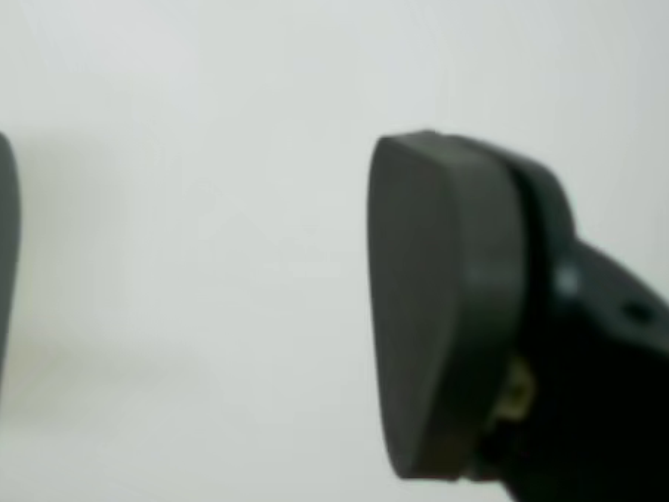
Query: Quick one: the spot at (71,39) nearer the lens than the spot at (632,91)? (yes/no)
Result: no
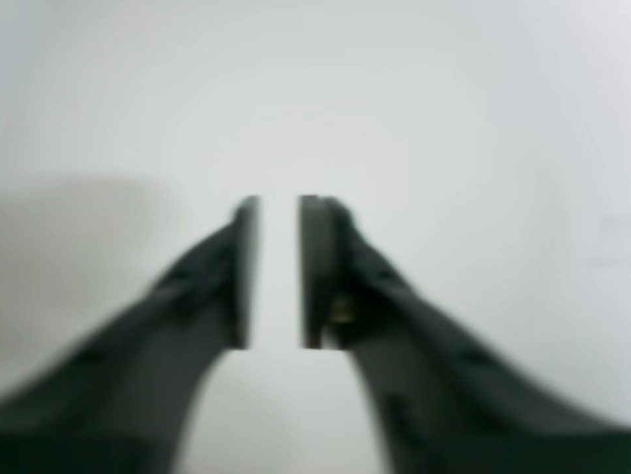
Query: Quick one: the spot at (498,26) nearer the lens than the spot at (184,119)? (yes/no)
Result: yes
